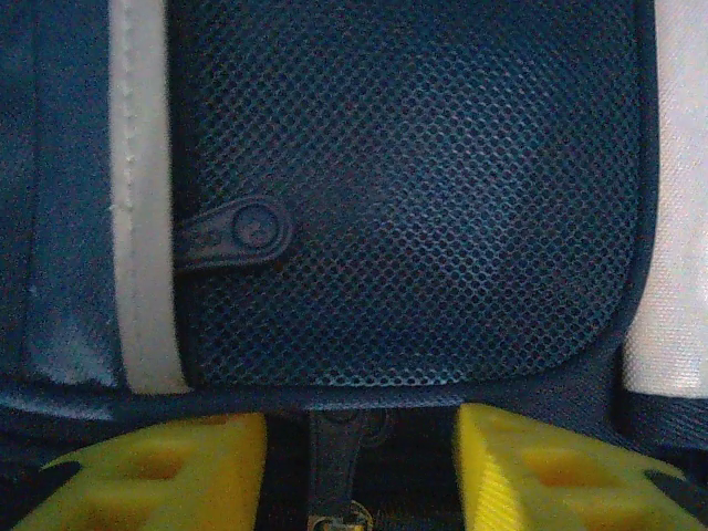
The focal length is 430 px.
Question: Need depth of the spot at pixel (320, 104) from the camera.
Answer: 8.7 centimeters

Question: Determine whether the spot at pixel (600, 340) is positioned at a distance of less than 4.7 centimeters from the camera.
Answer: no

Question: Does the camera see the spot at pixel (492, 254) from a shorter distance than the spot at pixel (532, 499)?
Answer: no

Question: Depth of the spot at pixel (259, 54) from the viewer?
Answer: 7.9 centimeters

